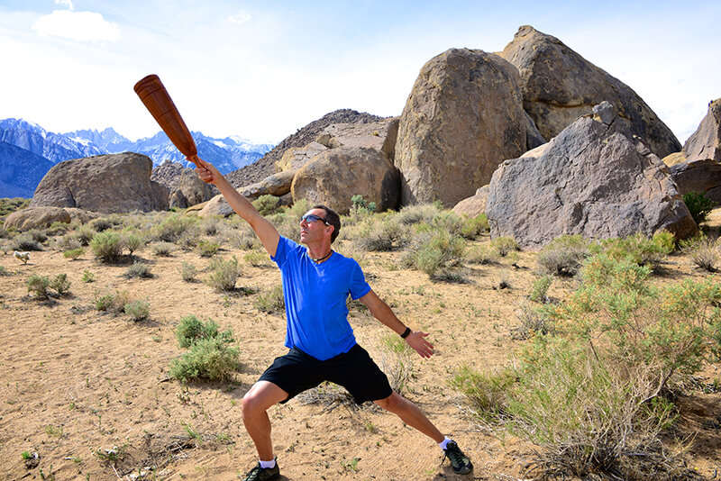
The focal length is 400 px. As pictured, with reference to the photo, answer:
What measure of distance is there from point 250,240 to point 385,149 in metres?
10.5

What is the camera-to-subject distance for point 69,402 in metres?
3.92

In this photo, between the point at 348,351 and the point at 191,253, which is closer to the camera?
the point at 348,351

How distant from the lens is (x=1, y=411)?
3781 millimetres

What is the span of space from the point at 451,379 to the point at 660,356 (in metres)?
1.67

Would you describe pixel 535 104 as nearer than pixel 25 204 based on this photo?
Yes

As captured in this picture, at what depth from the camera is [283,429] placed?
3369 mm

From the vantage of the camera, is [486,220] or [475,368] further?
[486,220]

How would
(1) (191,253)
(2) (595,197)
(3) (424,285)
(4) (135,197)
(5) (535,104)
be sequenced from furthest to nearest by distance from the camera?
(4) (135,197), (5) (535,104), (1) (191,253), (2) (595,197), (3) (424,285)

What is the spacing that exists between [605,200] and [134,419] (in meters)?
8.86

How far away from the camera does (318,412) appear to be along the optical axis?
3615 millimetres

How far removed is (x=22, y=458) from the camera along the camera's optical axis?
10.2ft

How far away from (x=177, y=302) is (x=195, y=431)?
4.00 metres

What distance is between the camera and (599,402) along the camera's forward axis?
8.05ft

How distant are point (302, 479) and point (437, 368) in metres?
2.00

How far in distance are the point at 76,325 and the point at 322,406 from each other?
4493mm

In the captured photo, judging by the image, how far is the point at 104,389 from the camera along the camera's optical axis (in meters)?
4.14

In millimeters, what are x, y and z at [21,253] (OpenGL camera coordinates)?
(-8774, -338, -10445)

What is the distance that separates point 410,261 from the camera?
27.0 ft

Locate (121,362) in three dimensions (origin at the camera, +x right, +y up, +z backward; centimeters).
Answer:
(-280, -143, -473)

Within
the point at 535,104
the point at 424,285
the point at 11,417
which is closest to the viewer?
the point at 11,417

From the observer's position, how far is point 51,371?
4.55 meters

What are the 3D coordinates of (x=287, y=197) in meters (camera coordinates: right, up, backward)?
(-3.26, 1.90, -17.92)
